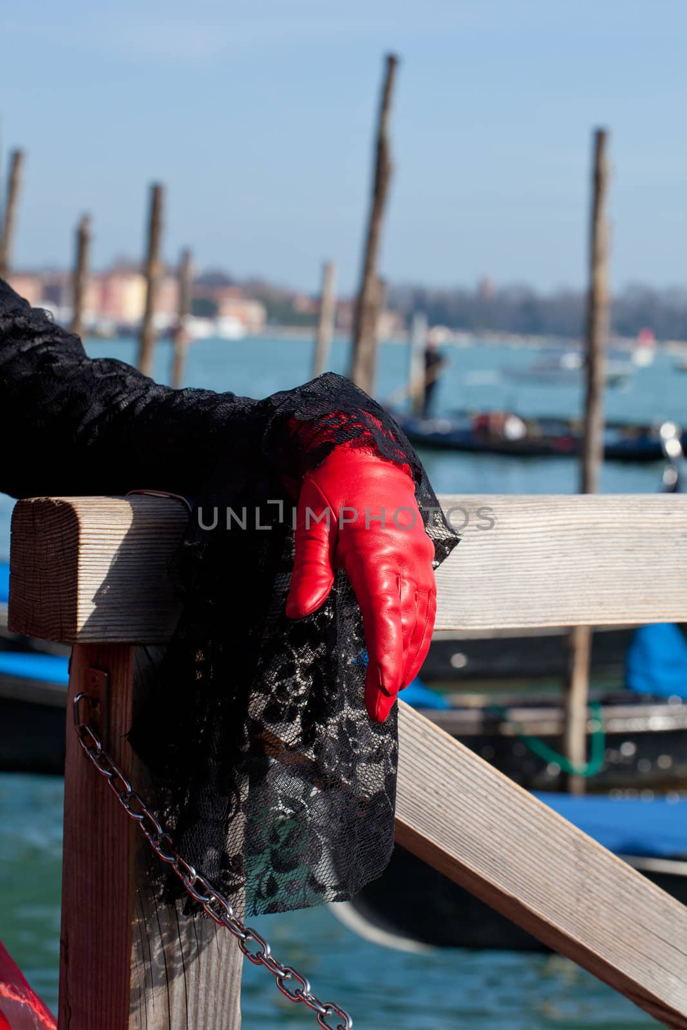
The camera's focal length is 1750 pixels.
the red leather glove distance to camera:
1.111 m
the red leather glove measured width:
0.094 m
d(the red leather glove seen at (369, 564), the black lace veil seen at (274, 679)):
0.125 m
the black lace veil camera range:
1.183 m
